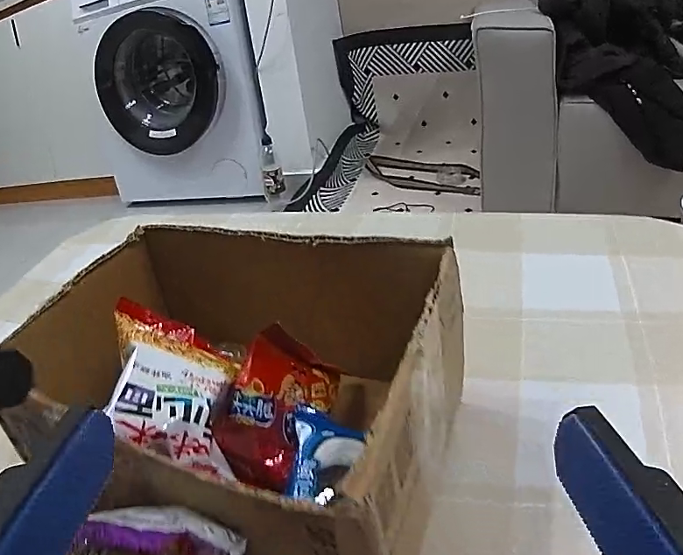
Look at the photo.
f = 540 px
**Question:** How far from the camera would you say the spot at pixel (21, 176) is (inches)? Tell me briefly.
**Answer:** The camera sees the spot at pixel (21, 176) at a depth of 98.8 in.

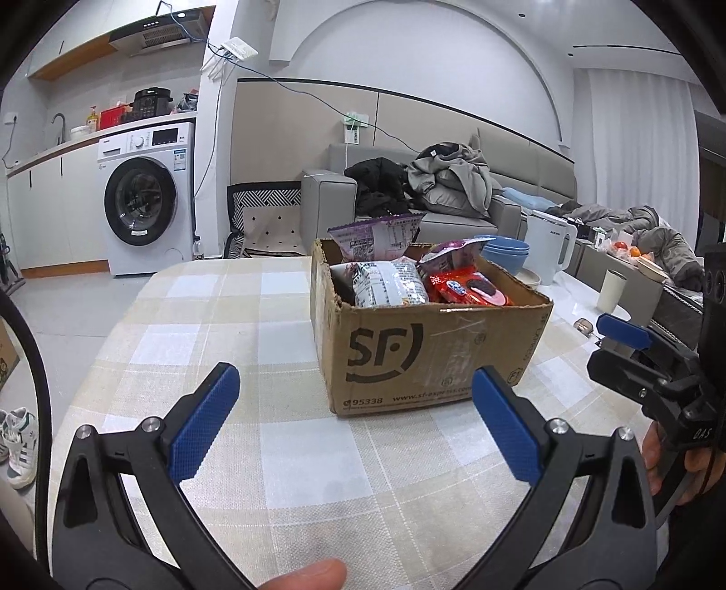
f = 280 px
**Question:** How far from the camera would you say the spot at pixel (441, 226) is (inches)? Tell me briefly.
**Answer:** The camera sees the spot at pixel (441, 226) at a depth of 71.1 in.

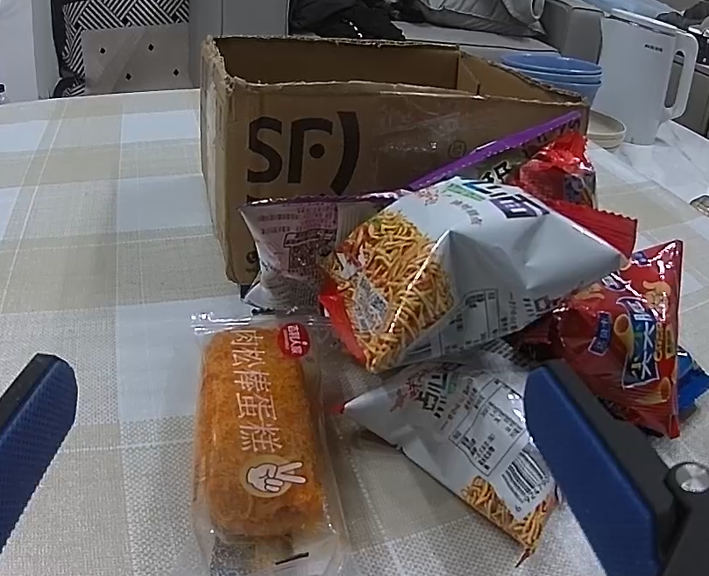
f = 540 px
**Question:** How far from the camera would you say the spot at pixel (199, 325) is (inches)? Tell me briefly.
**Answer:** The camera sees the spot at pixel (199, 325) at a depth of 11.1 in.

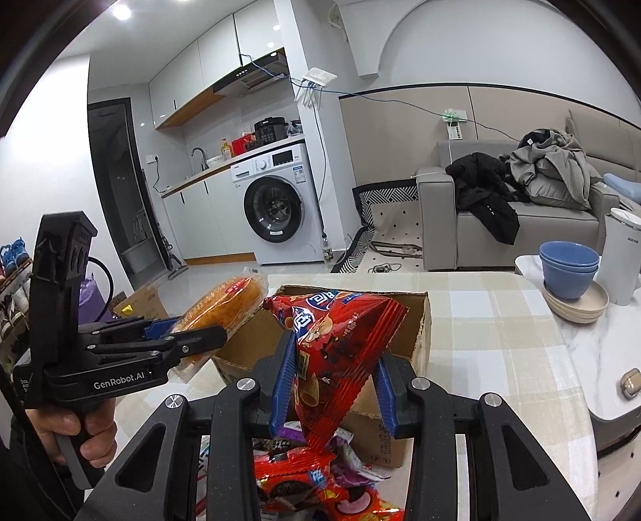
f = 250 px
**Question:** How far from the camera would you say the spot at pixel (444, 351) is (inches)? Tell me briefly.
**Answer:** The camera sees the spot at pixel (444, 351) at a depth of 12.7 in.

